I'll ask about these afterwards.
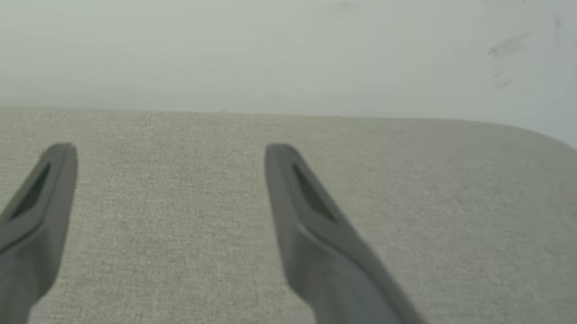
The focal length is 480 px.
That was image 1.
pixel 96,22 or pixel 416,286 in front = pixel 416,286
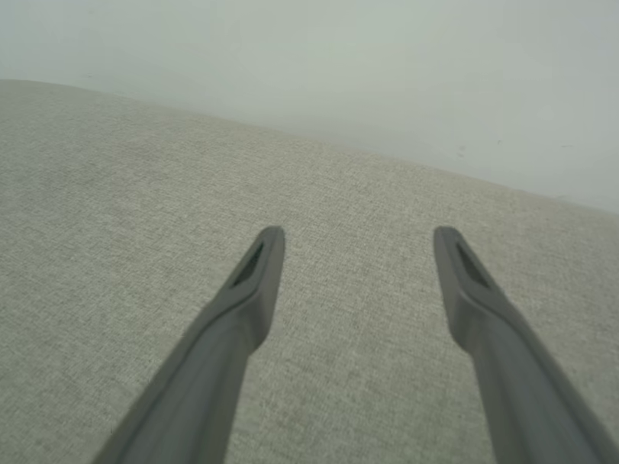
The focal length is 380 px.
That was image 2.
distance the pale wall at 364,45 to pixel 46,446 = 43 cm
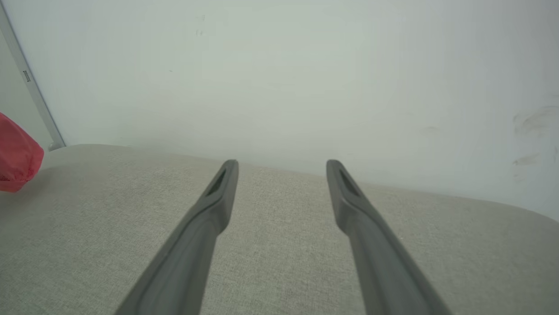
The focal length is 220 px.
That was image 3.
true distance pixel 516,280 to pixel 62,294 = 50 cm
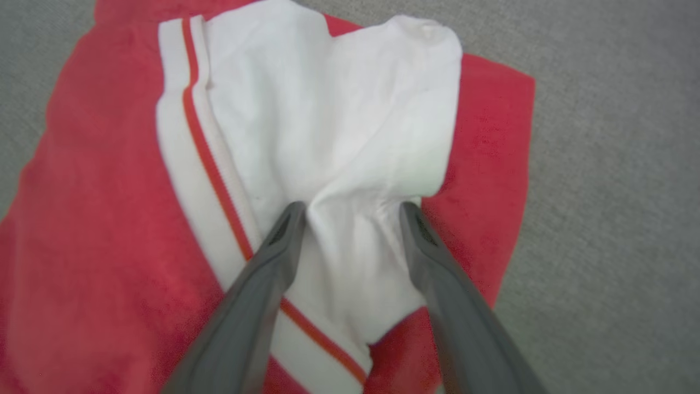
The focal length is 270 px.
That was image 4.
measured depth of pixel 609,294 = 11 cm
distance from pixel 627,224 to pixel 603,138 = 4 cm
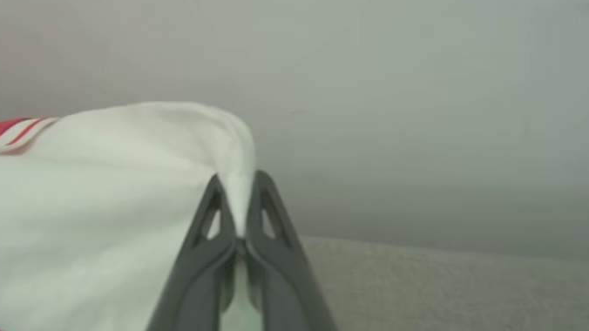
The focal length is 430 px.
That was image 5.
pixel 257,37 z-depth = 27 cm
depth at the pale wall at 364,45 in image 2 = 41 cm
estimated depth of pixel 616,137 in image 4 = 12 cm
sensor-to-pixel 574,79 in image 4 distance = 12 cm
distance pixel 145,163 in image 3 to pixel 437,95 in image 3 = 63 cm
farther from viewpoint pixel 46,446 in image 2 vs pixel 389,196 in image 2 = pixel 389,196 in image 2
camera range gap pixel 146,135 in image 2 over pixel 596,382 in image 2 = 19 cm
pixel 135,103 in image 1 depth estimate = 62 cm
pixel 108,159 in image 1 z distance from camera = 37 cm
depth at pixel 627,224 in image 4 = 11 cm
